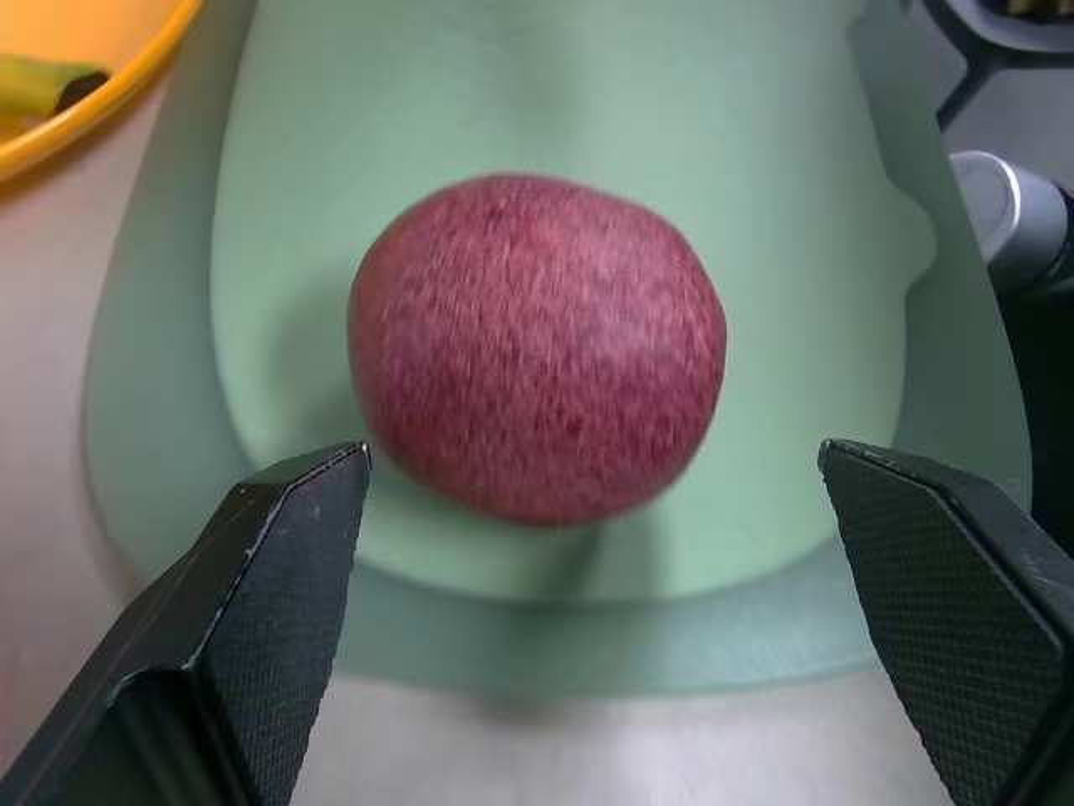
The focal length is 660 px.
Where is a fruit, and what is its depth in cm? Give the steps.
Location: (537, 393)
Edges: (349, 304), (717, 396)
Size in the image = √((717 − 349)² + (396 − 304)²) = 379 px
Physical size ≈ 5.6 cm
Distance from the camera = focal length × physical size ÷ size in the image = 660 × 5.6 ÷ 379 = 9.8 cm
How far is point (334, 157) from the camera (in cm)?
15.9
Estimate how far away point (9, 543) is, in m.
0.12
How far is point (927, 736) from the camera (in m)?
0.07
